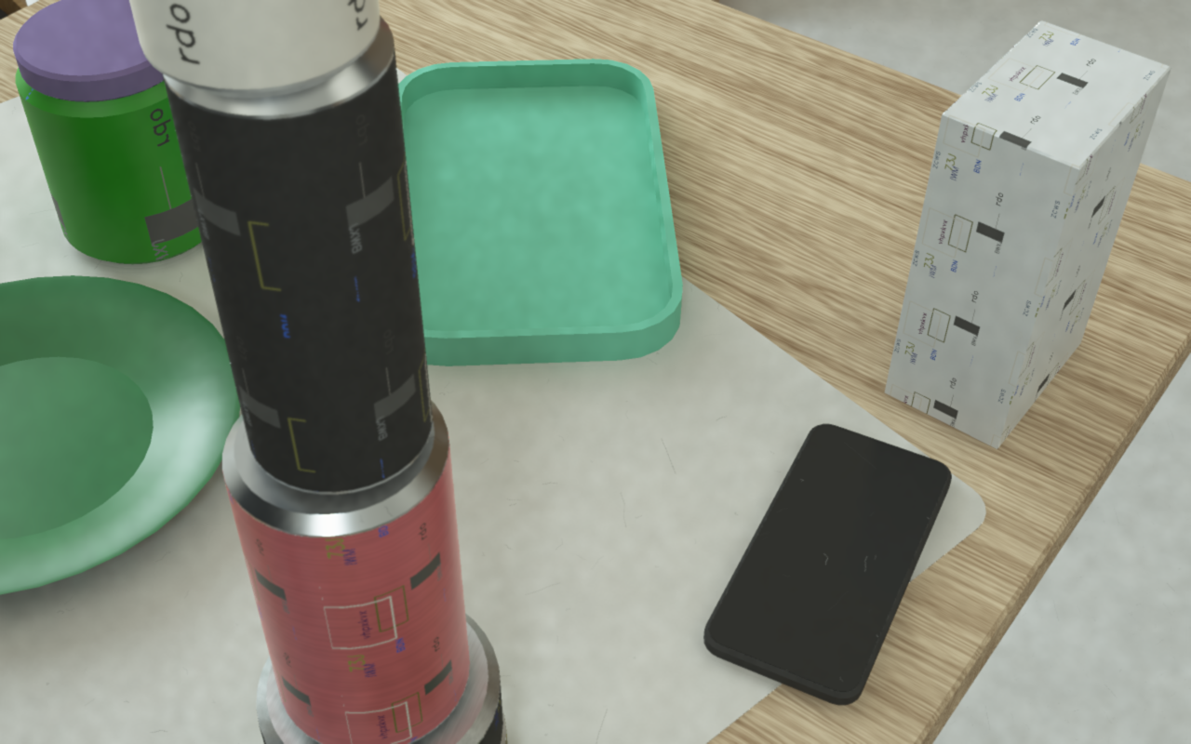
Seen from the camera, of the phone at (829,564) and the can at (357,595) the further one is the phone.
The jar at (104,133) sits 0.713 m from the camera.
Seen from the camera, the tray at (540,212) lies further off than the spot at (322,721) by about 0.329 m.
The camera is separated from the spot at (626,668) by 0.600 m.
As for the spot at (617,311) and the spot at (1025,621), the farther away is the spot at (1025,621).
